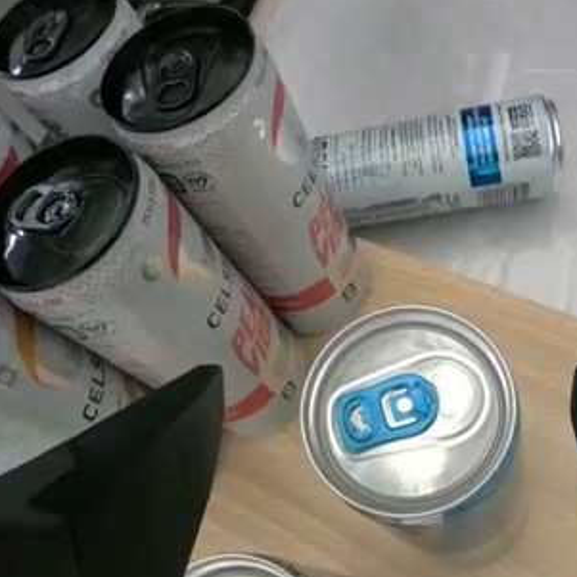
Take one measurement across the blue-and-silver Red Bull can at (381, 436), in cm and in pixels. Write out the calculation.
Real size ≈ 4.8 cm
Opposite edges: (304, 440), (518, 431)
Size in the image = √((518 - 304)² + (440 - 431)²) = 214 px
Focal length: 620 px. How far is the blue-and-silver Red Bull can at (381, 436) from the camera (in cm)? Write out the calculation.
Distance = focal length · real size / size in the image = 620 · 4.8 / 214 = 13.9 cm
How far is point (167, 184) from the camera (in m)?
0.208
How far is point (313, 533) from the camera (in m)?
0.262
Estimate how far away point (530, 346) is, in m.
0.279
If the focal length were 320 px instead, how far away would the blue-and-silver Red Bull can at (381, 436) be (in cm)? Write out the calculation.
Distance = focal length · real size / size in the image = 320 · 4.8 / 214 = 7.2 cm
